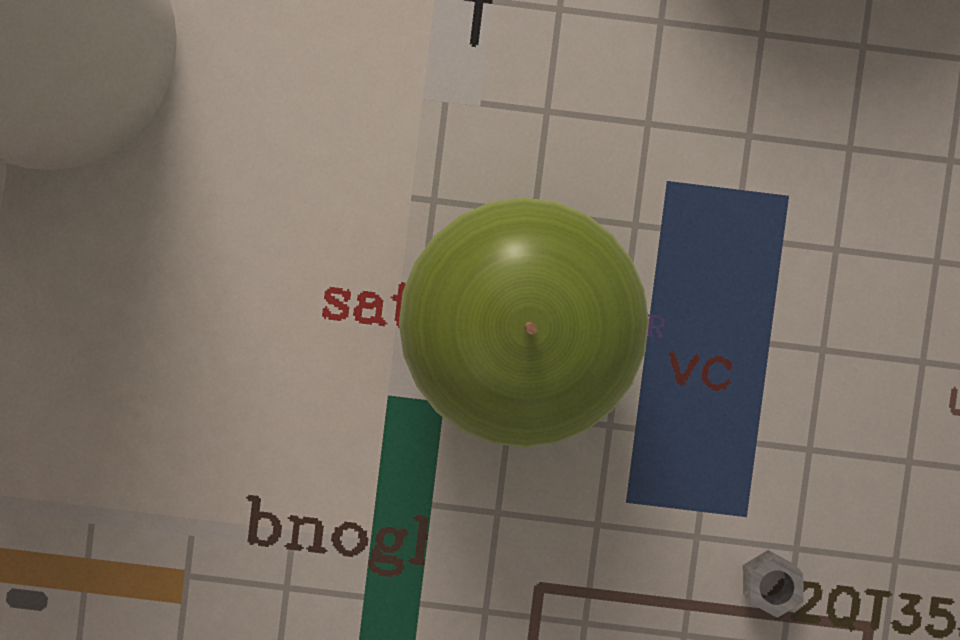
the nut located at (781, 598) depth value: 11 in
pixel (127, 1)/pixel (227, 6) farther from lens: pixel (227, 6)
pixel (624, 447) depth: 11 in
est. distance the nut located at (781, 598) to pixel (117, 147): 10 in
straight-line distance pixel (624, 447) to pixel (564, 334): 3 in
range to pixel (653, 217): 11 in
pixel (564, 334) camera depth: 9 in
